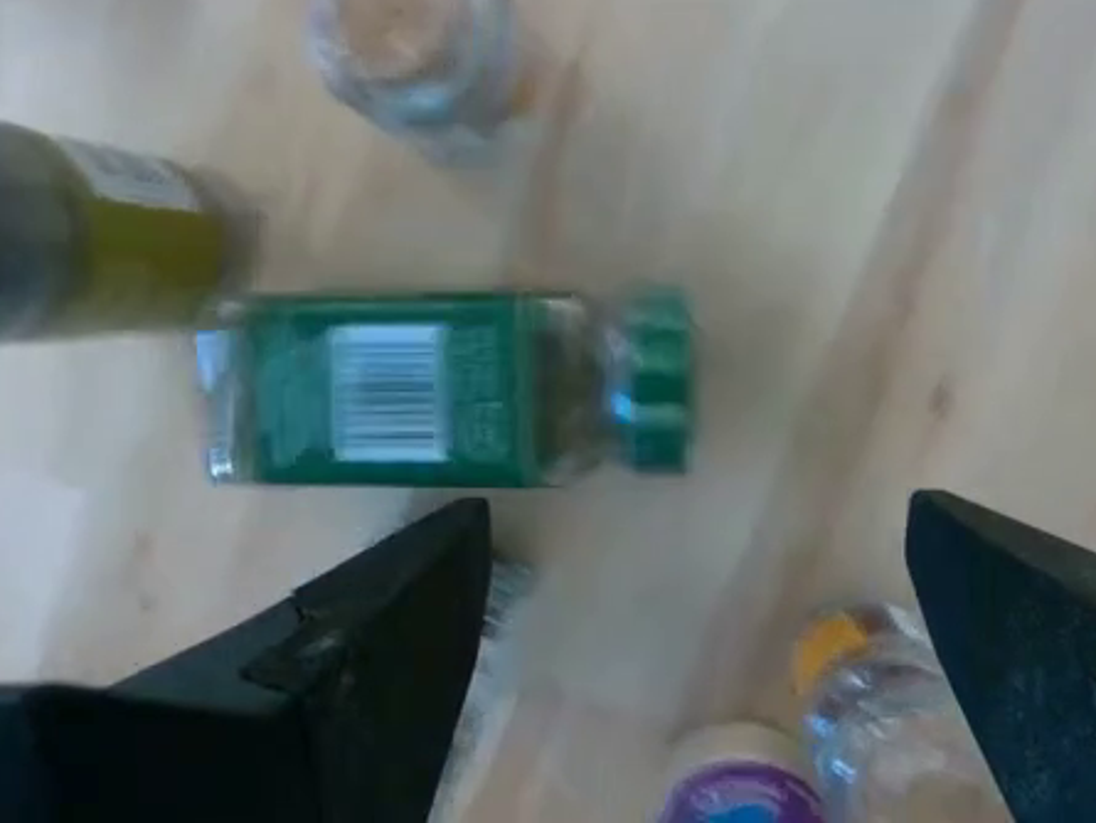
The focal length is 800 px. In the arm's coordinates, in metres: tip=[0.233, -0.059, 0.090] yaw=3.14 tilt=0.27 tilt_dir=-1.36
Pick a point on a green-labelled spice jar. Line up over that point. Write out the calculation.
Green-labelled spice jar: pixel (439, 393)
Where the gripper would land: (681, 451)
Offset right in the image ≈ -0.052 m
Offset up in the image ≈ 0.013 m
Image right, in the arm's axes = (cos(yaw), sin(yaw)) = (cos(3.14), sin(3.14)) = (-1.000, 0.002)
Image up, in the arm's axes = (-sin(yaw), cos(yaw)) = (-0.002, -1.000)
Move = offset right × image right + offset up × image up = -0.052 × (-1.000, 0.002) + 0.013 × (-0.002, -1.000) = (0.052, -0.013) m
New position = tip + move = (0.233, -0.059) + (0.052, -0.013) = (0.285, -0.072) m
Distance to move = √(0.052² + (-0.013)²) = 0.054 m
Lined up already (within 0.02 m)? 0.054 ≥ 0.02, so no
